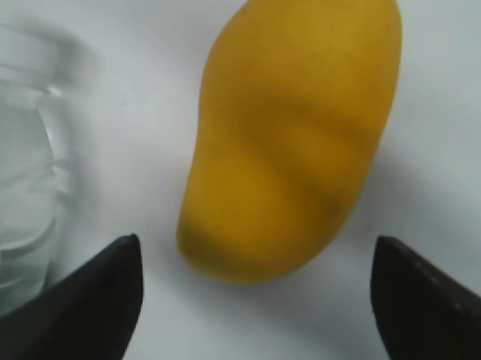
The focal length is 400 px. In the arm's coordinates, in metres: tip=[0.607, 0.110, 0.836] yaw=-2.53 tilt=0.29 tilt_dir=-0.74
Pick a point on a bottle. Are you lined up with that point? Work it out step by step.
Bottle: pixel (21, 60)
Spot straight below the gripper: (260, 219)
Gap right in the image ≈ -0.103 m
Gap up in the image ≈ 0.069 m
Image right, in the arm's axes = (cos(yaw), sin(yaw)) = (cos(-2.53), sin(-2.53)) = (-0.819, -0.574)
Image up, in the arm's axes = (-sin(yaw), cos(yaw)) = (0.574, -0.819)
Move = gap right * image right + gap up * image up = -0.103 * (-0.819, -0.574) + 0.069 * (0.574, -0.819) = (0.124, 0.003) m
New position = tip + move = (0.607, 0.110) + (0.124, 0.003) = (0.731, 0.113) m
Distance to move = sqrt(0.124^2 + 0.003^2) = 0.124 m
Lined up (within 0.02 m)? 0.124 >= 0.02, so no
